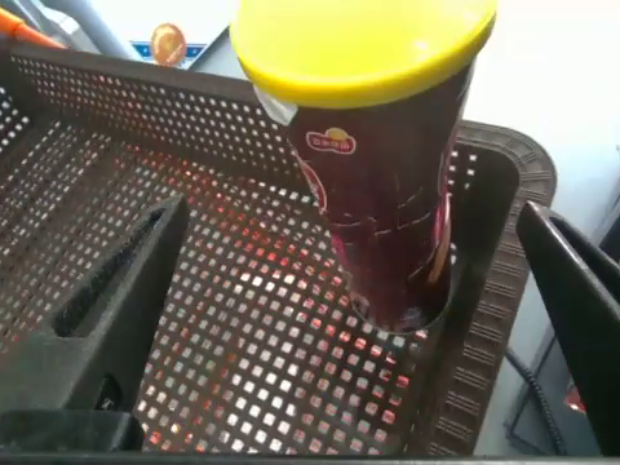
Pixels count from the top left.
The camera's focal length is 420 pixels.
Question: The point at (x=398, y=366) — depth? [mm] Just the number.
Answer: 282

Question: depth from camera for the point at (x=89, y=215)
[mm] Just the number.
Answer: 417

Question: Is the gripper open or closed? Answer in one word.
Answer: Open

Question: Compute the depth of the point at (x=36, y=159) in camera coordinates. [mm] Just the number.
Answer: 476

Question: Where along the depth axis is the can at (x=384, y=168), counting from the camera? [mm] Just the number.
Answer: 126

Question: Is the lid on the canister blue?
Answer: No, it's yellow.

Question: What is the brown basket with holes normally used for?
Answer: Holding or storing items.

